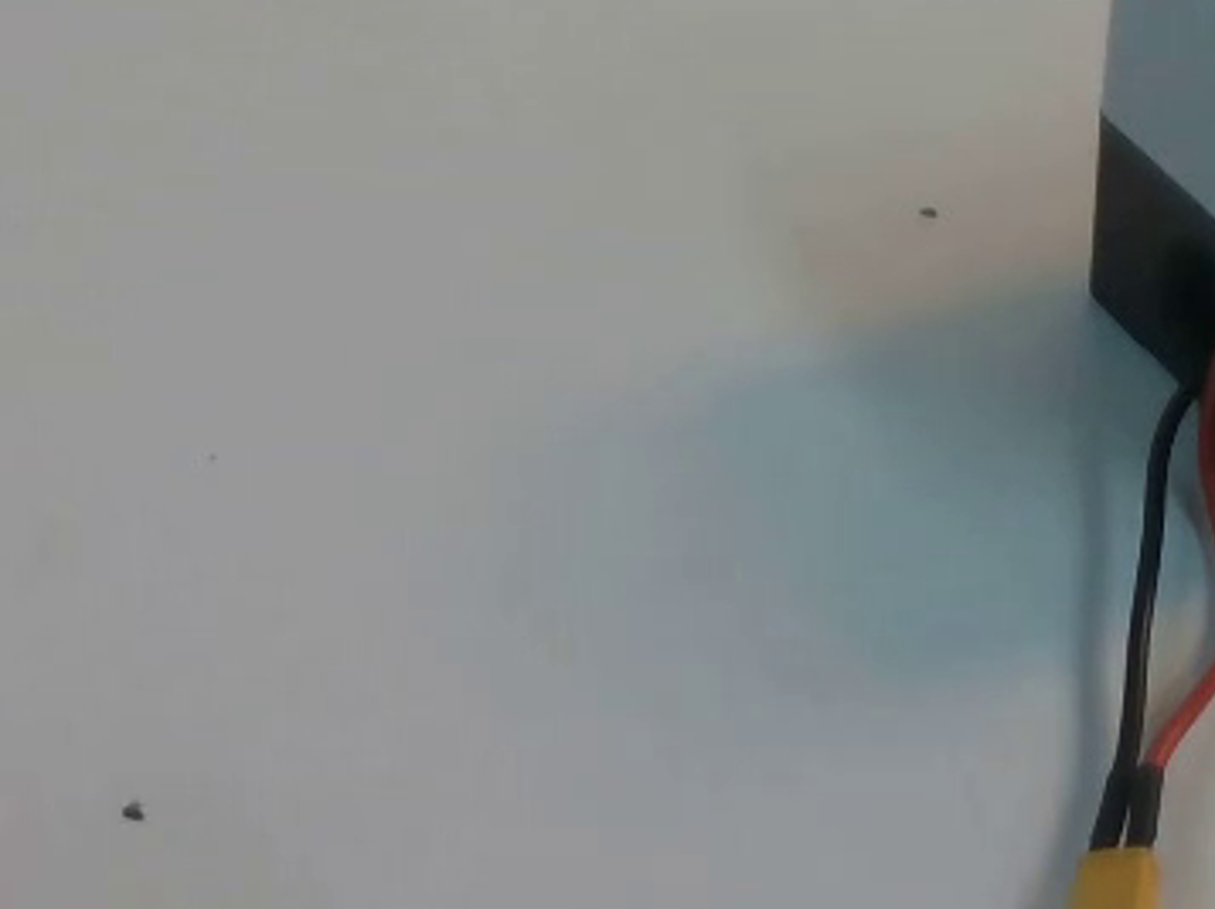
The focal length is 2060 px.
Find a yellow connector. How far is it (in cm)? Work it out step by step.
Location: (1114, 886)
Edge pixels: (1073, 898), (1158, 908)
Span in the image = √((1158 − 1073)² + (908 − 898)²) = 86 px
True span ≈ 1.0 cm
Distance = focal length × true span / span in the image = 2060 × 1.0 / 86 = 24.0 cm
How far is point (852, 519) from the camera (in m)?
0.31
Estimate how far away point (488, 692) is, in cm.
28.9
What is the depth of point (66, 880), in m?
0.27
